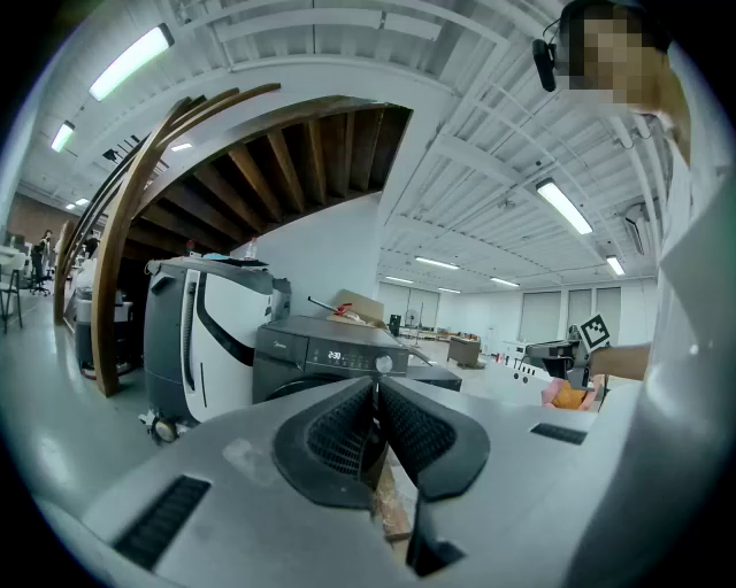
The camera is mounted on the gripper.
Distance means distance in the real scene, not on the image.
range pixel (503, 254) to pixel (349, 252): 3.38 meters.
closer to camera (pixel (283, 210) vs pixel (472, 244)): Pixel (283, 210).
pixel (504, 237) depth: 2.64 meters.
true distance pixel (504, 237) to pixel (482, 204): 1.10 meters.
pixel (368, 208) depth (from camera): 2.12 meters.
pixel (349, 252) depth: 2.08 meters.
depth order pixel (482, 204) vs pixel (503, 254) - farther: Pixel (503, 254).
